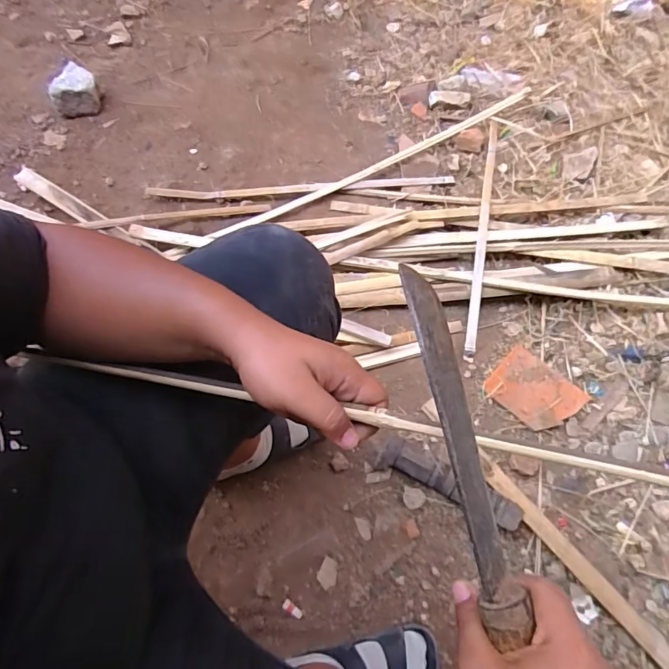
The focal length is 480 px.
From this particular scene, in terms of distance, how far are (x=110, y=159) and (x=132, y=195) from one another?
12.4 centimetres

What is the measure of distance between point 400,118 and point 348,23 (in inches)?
16.42

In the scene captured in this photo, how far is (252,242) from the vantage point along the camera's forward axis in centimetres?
45.2

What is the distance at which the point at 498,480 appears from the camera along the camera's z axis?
79.3 centimetres

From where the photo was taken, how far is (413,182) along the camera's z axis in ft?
3.457

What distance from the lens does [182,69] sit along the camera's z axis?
1.228m

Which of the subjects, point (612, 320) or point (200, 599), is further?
point (612, 320)

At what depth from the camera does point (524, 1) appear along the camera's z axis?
1.309 meters

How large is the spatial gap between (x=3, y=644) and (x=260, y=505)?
518mm

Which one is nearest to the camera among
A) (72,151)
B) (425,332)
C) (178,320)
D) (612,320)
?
(425,332)

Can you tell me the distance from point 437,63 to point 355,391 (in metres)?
1.141

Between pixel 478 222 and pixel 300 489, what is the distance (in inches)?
24.72

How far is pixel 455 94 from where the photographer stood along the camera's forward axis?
1.124m

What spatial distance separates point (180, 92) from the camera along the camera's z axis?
119.8 centimetres

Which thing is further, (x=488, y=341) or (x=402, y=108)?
(x=402, y=108)

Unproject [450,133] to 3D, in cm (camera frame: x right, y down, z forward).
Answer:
(26.7, -46.6, 109.0)

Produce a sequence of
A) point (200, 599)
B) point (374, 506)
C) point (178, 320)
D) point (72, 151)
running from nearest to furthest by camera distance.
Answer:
point (178, 320) < point (200, 599) < point (374, 506) < point (72, 151)

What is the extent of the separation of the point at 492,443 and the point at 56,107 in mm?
1250

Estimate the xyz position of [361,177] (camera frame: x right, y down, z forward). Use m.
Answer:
(0.061, -0.350, 1.050)

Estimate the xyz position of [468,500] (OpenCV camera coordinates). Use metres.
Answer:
(0.084, 0.104, 0.303)

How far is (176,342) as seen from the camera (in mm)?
383

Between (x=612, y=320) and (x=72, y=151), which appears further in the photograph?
(x=72, y=151)

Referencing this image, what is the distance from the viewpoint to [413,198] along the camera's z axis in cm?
104.0
